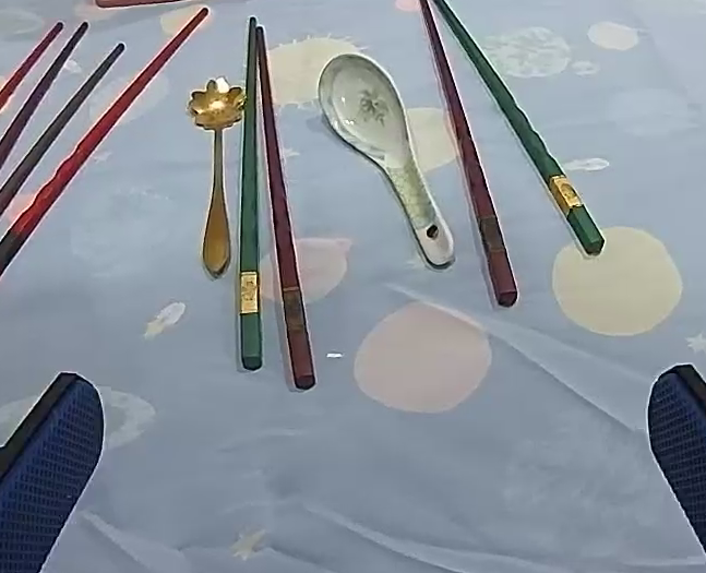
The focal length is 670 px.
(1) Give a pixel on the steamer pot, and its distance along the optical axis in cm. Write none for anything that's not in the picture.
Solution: none
(2) Are the camera and the spot at <300, 164> separated by more than 13 centimeters?
Solution: yep
(3) What's the straight distance from the spot at <73, 114> over to the white ceramic spoon at <385, 147>? Measure in cm. Write none for anything that's not in the picture.
Solution: 18
(4) Judging by depth only, is the spot at <603, 278> nearer to the viewer than the spot at <370, 540>?
Solution: nope
(5) What's the distance from my viewpoint to the gold flower spoon? Measure in cm. Write none for anything that's not in the picture.
Solution: 31
